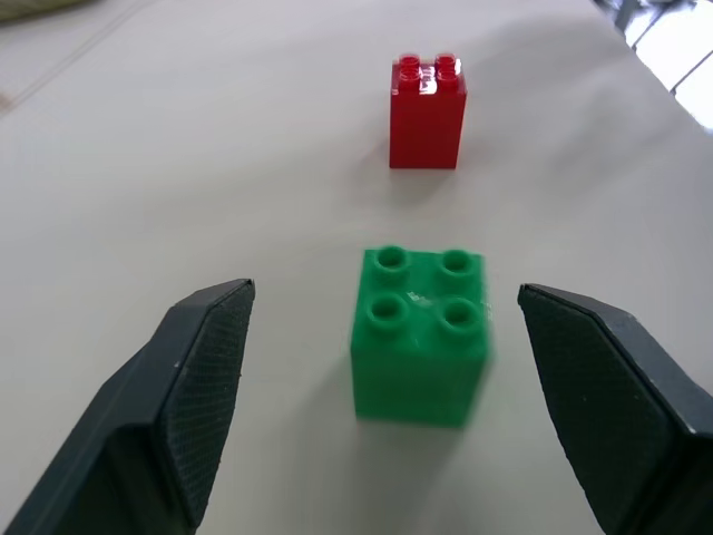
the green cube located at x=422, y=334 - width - 3.0 cm
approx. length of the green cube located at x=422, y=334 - 4.7 cm
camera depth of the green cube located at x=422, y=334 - 9.9 cm
